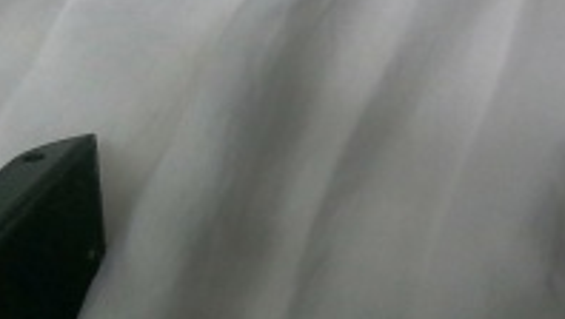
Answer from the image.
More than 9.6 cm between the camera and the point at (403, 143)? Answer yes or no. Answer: yes
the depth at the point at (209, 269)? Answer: 10.5 cm
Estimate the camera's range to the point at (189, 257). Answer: 10.6 cm
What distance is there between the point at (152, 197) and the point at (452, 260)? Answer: 6.2 cm
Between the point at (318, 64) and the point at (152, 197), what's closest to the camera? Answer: the point at (152, 197)
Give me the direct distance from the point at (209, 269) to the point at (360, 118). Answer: 5.4 cm
